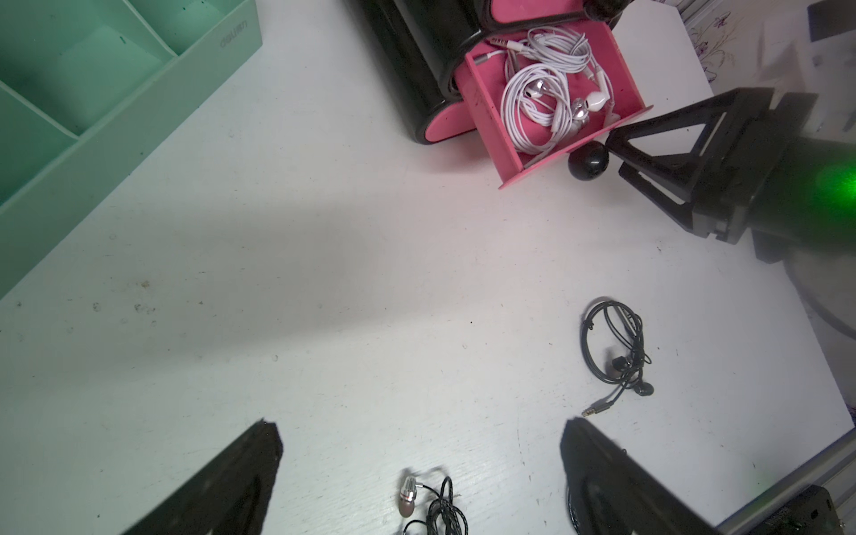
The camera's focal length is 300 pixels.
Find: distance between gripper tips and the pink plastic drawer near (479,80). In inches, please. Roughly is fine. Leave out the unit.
8
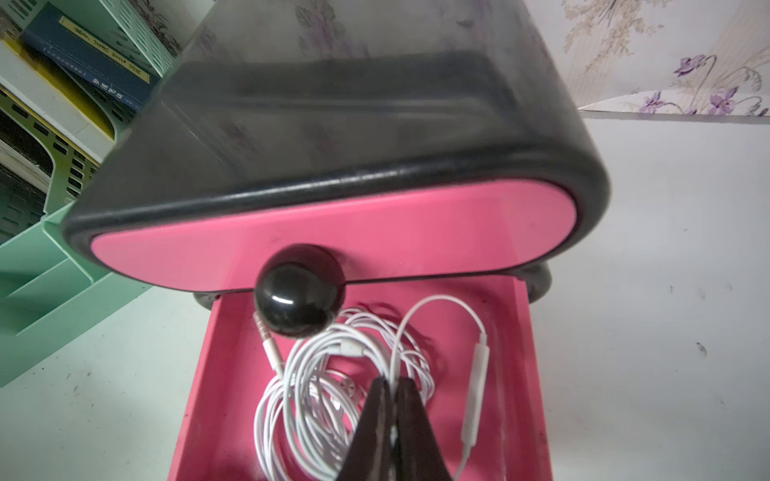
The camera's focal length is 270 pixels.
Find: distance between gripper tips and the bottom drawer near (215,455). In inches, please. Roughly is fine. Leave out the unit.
5
